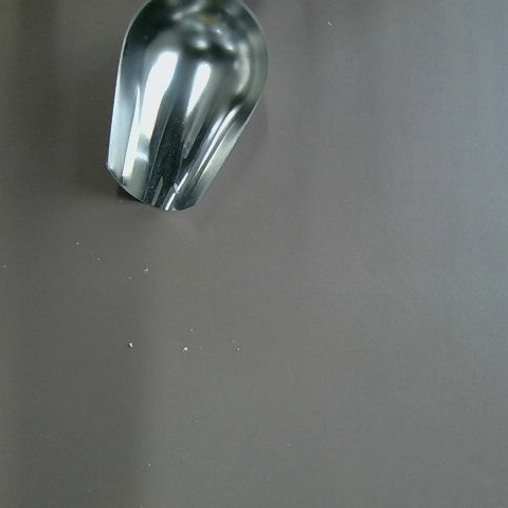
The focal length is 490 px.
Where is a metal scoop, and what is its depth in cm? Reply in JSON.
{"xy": [194, 58], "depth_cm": 33.4}
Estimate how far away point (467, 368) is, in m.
0.365
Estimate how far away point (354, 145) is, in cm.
36.4
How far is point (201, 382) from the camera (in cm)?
35.6
